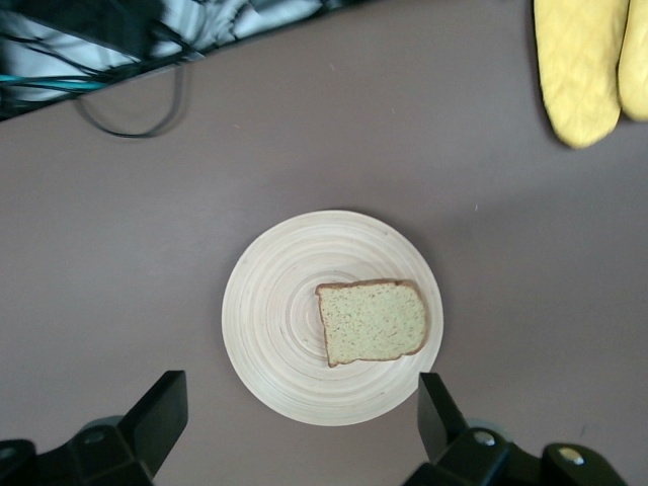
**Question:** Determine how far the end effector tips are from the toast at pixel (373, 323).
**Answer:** 382 millimeters

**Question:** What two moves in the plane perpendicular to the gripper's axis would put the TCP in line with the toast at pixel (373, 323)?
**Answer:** 72 millimeters right and 74 millimeters down

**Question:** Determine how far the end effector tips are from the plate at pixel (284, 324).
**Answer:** 403 millimeters

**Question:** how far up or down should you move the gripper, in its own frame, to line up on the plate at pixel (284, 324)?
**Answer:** 83 millimeters down

